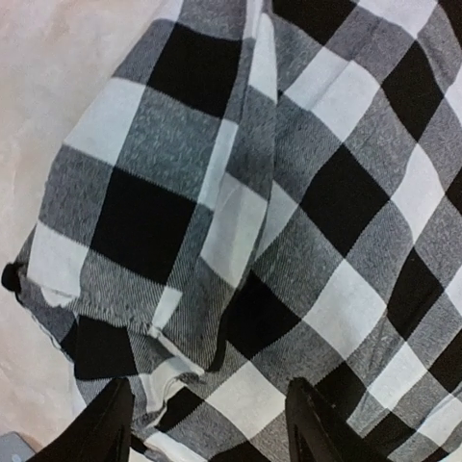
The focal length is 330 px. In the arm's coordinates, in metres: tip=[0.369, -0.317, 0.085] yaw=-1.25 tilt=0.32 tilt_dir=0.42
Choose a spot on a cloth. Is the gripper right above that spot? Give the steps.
Cloth: pixel (281, 197)
Going straight down, the gripper lands at: (212, 327)
Error right in the image ≈ 0.033 m
Error up in the image ≈ 0.060 m
Image right, in the arm's axes = (cos(yaw), sin(yaw)) = (cos(-1.25), sin(-1.25)) = (0.315, -0.949)
Image up, in the arm's axes = (-sin(yaw), cos(yaw)) = (0.949, 0.315)
Move = error right × image right + error up × image up = 0.033 × (0.315, -0.949) + 0.060 × (0.949, 0.315) = (0.067, -0.012) m
Goal = tip + move = (0.369, -0.317) + (0.067, -0.012) = (0.436, -0.329) m
Distance to move = √(0.067² + (-0.012)²) = 0.068 m
Lined up (within 0.02 m)? 0.068 ≥ 0.02, so no
